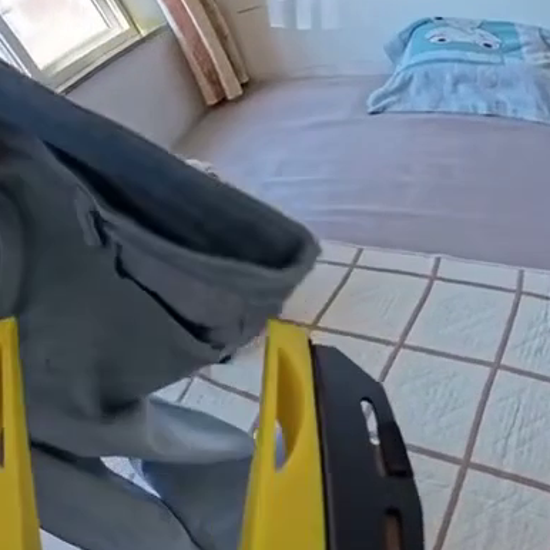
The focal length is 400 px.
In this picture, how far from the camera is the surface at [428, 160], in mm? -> Estimated at 1556 millimetres.
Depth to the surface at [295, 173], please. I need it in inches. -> Depth: 67.3 inches.
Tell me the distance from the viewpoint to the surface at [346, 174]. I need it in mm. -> It's 1607 millimetres away.
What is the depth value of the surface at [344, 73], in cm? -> About 251.7 centimetres from the camera.
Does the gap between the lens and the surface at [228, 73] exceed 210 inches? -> no
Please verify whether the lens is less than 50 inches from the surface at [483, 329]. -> yes
